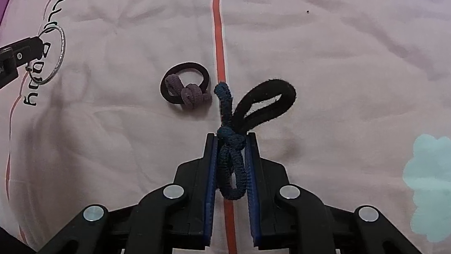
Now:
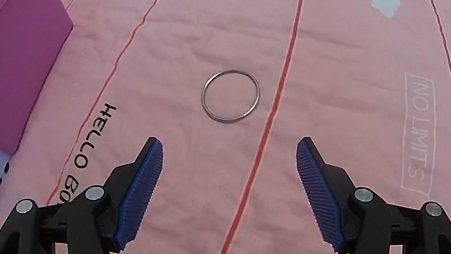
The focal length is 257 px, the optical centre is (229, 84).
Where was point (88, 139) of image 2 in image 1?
[54, 9]
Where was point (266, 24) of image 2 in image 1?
out of view
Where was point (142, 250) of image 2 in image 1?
[128, 45]
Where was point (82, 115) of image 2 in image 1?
[46, 0]
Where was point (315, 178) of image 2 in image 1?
on the gripper
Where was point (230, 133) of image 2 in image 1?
out of view
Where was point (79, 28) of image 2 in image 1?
out of view
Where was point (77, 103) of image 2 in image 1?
out of view
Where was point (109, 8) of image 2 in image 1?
out of view
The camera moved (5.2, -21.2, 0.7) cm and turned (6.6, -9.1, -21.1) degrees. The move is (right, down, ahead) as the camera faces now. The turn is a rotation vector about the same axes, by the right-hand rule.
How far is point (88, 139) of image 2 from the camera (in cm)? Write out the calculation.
Match in image 1: (54, 9)
Lens distortion: too large to triangulate
Depth ≈ 30.7 cm
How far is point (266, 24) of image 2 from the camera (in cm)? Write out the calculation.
Match in image 1: out of view, so can't triangulate
Depth ≈ 36.2 cm
